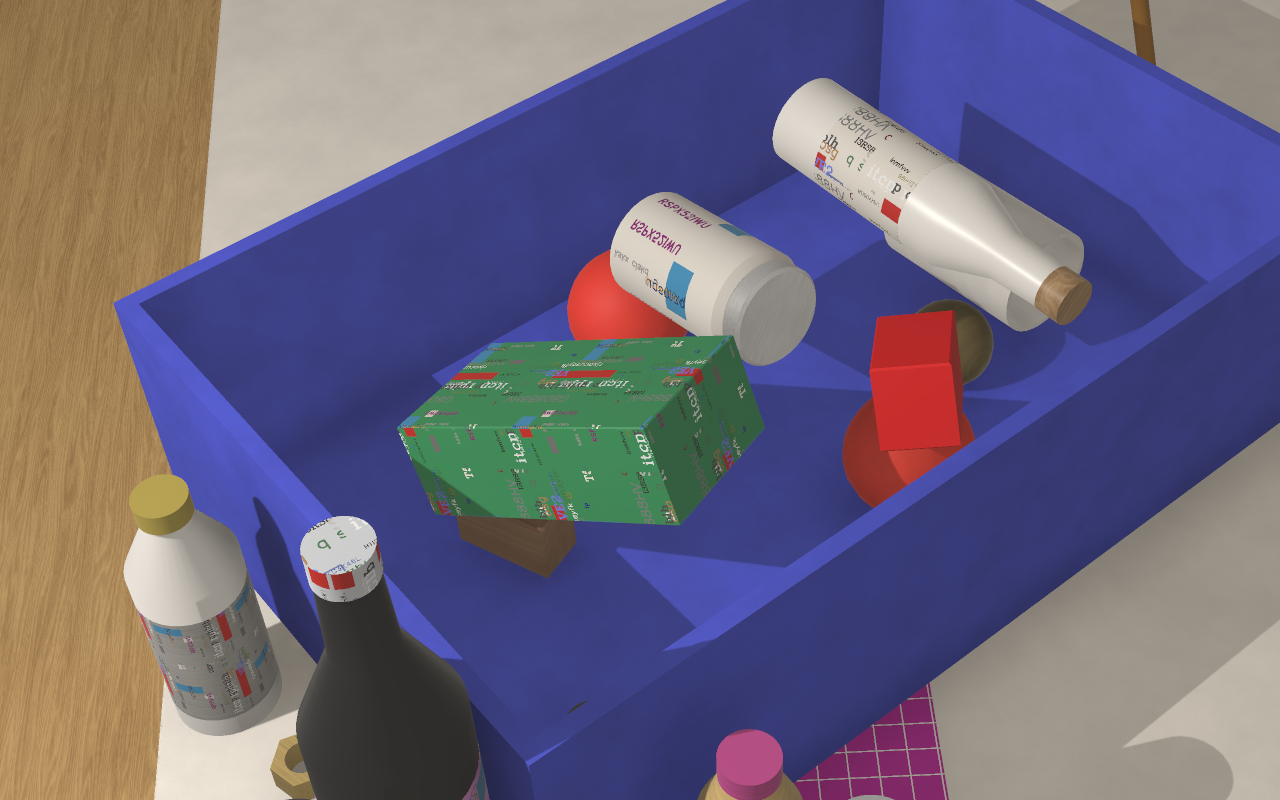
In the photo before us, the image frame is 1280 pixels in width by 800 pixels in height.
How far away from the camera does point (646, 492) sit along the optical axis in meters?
0.94

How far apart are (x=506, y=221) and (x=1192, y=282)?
0.45 m

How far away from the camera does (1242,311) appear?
1003mm

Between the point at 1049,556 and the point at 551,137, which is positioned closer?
the point at 1049,556

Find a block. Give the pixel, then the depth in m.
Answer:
(917,381), 0.975 m

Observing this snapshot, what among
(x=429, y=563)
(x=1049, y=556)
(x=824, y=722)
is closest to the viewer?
(x=824, y=722)

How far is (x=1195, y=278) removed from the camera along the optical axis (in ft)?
3.83

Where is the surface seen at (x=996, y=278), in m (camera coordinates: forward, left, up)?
(1.071, -0.212, 0.072)

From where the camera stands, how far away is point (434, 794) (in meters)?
0.78

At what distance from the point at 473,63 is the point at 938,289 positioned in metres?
0.45

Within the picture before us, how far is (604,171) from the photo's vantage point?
119.7 cm

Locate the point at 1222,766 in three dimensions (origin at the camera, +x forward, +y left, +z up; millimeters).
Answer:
(963, -311, -196)

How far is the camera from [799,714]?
36.42 inches

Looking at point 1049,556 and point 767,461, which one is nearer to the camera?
point 1049,556

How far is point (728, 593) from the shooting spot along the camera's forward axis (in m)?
1.06

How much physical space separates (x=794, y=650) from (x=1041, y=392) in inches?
14.00

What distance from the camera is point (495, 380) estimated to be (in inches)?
40.80

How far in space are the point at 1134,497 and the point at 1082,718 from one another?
141 mm
